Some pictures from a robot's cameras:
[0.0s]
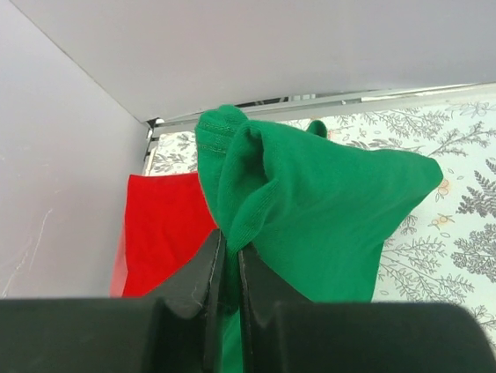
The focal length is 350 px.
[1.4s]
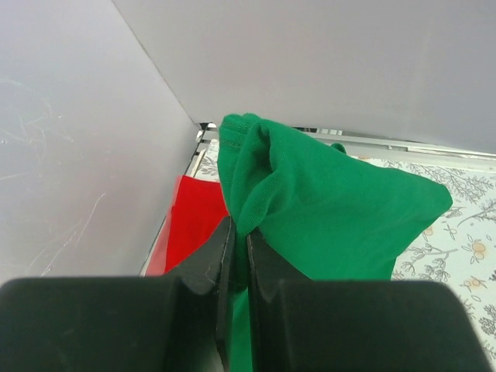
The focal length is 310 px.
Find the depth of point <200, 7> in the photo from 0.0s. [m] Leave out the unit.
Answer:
0.406
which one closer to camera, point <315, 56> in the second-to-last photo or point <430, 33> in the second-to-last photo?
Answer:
point <430, 33> in the second-to-last photo
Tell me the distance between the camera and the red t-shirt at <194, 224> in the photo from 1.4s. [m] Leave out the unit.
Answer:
0.421
